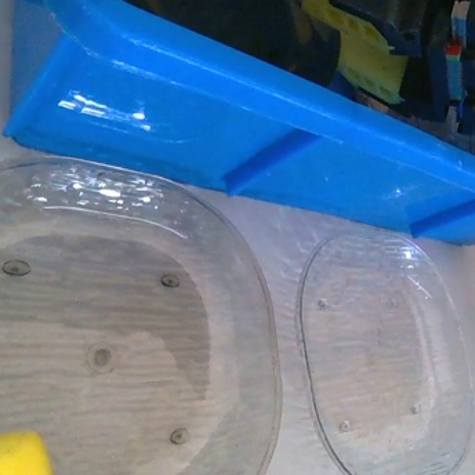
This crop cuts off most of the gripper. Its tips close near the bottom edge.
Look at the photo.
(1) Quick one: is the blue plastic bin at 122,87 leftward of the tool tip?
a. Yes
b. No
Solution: a
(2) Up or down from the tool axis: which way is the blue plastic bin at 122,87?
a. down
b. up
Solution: b
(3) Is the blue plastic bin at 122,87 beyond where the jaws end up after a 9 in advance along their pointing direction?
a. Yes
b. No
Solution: b
